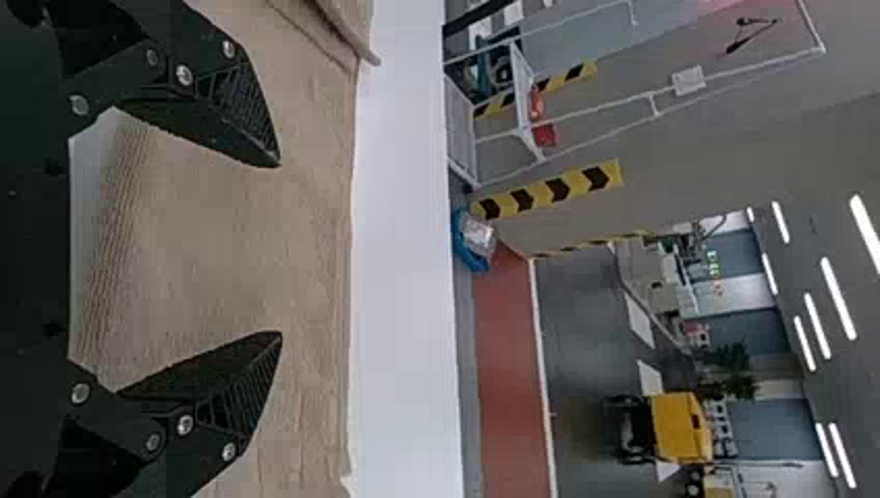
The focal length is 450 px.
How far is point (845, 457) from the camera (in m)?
9.164
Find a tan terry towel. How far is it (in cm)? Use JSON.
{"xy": [221, 264], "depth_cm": 24.6}
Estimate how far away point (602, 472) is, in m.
3.596
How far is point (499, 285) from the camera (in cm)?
261.0
